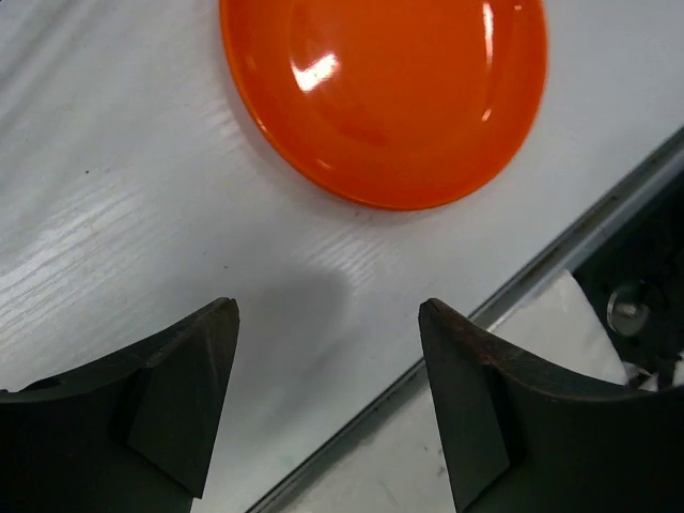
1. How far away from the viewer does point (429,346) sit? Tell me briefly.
The depth of point (429,346) is 14.5 cm.
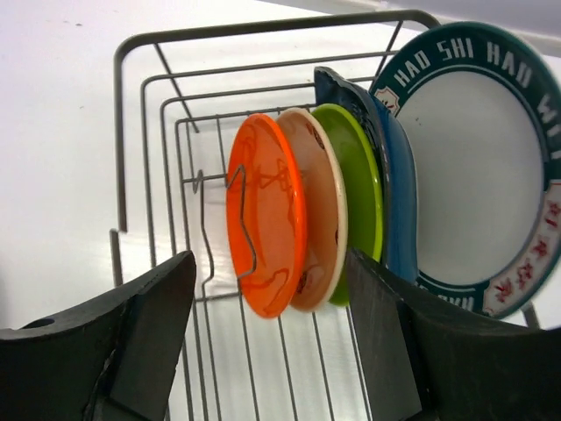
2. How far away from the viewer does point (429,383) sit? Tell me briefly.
The depth of point (429,383) is 6.8 cm.
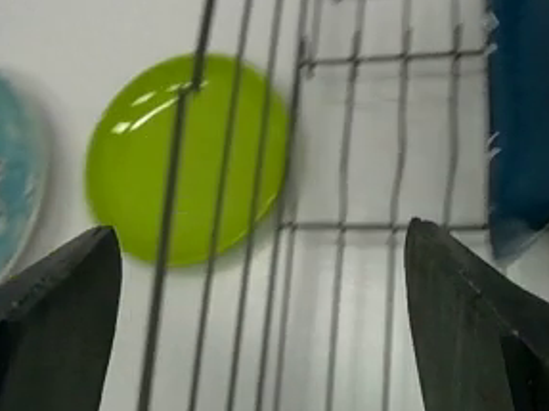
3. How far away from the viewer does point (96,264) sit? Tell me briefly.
The depth of point (96,264) is 13.1 cm.
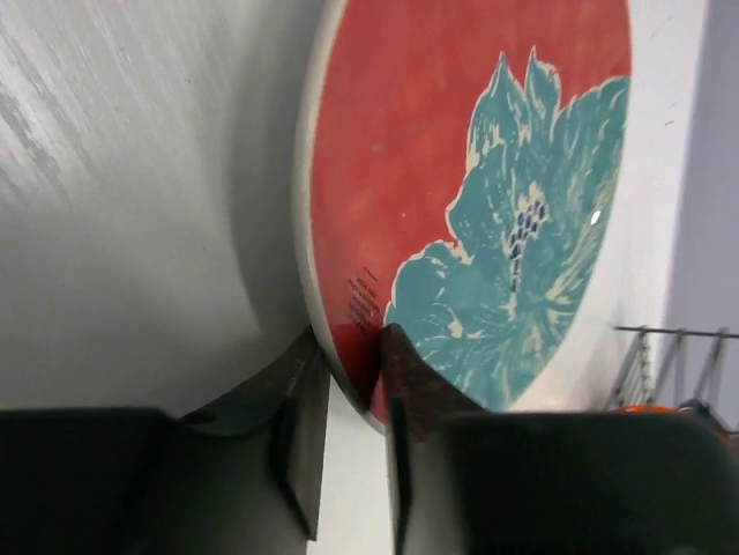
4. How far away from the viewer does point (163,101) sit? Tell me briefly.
The depth of point (163,101) is 9.6 cm.
